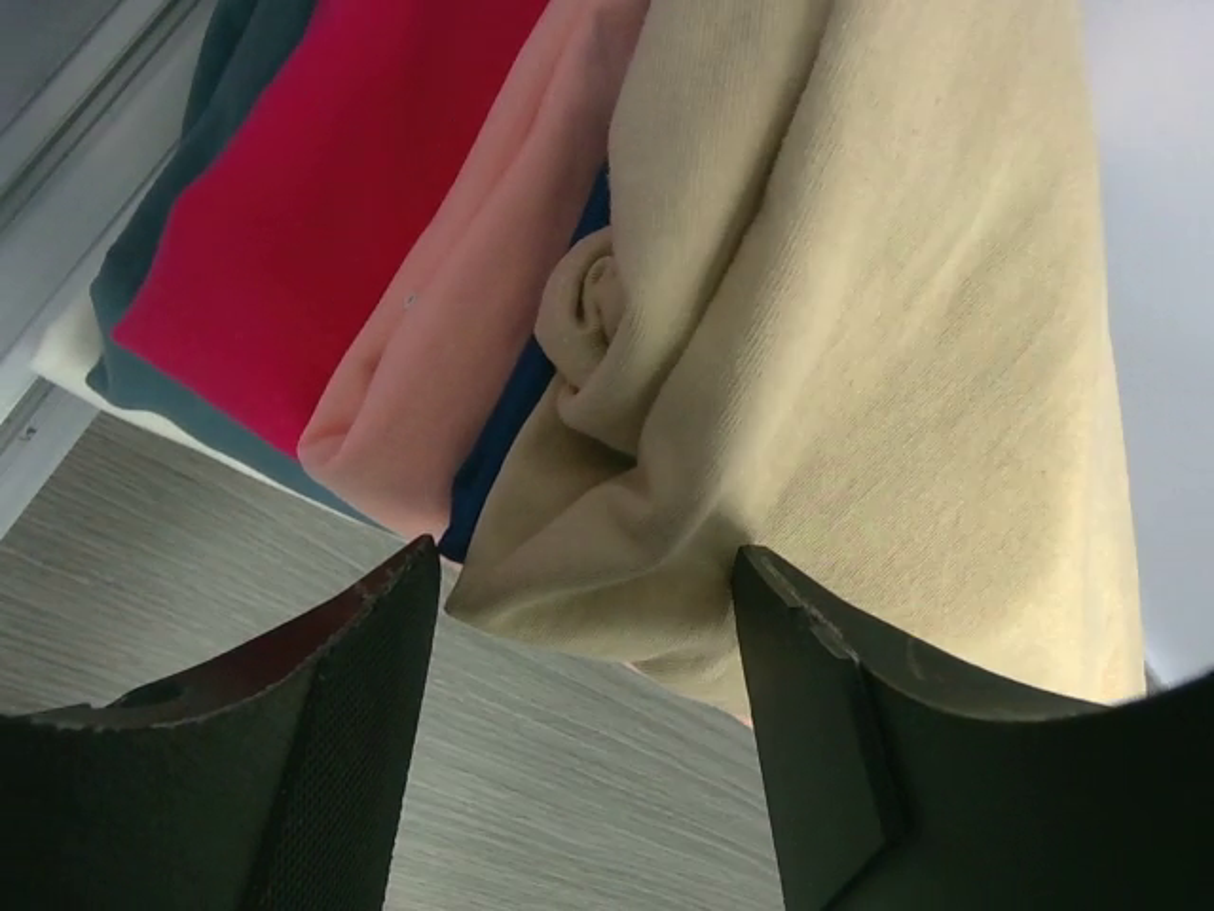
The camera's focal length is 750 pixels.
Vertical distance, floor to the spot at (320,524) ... 0 millimeters.
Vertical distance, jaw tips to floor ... 147 millimeters.
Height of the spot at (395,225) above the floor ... 98 millimeters.
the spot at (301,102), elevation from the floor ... 94 millimeters.
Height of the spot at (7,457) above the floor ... 0 millimeters.
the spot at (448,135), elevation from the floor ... 99 millimeters.
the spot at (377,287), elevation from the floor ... 95 millimeters.
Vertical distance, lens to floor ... 271 millimeters.
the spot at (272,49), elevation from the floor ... 72 millimeters.
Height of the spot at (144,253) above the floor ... 69 millimeters.
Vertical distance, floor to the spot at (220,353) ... 81 millimeters.
